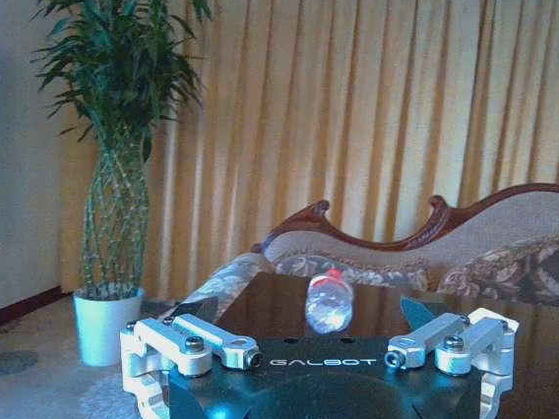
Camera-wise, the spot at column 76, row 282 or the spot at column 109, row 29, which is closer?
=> spot at column 109, row 29
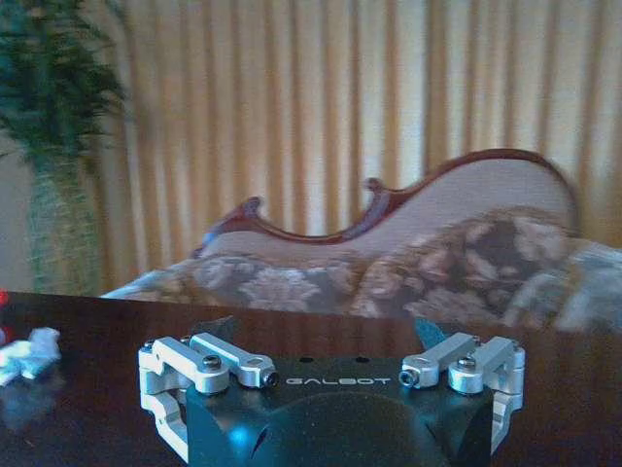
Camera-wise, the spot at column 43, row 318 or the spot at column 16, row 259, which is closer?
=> spot at column 43, row 318
